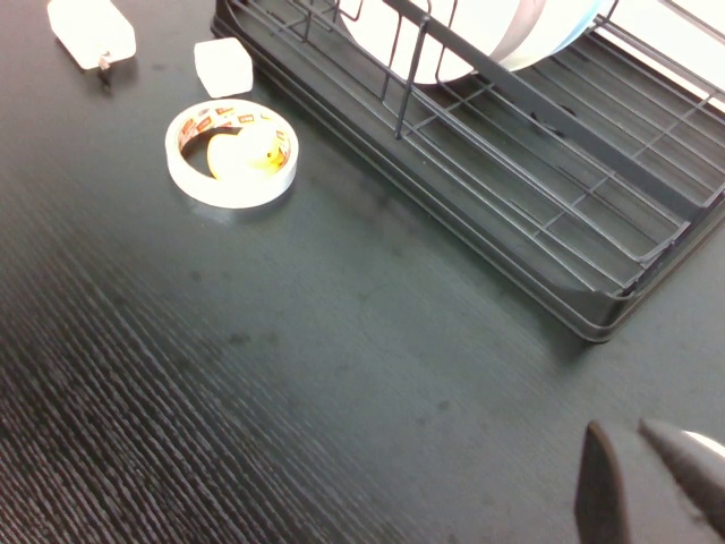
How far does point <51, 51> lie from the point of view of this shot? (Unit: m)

0.540 metres

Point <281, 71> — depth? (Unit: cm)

55.3 centimetres

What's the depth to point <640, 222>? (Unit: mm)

523 millimetres

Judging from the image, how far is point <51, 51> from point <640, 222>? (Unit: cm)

47.2 centimetres

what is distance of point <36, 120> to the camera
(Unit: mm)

495 millimetres

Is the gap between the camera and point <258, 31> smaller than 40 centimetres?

no

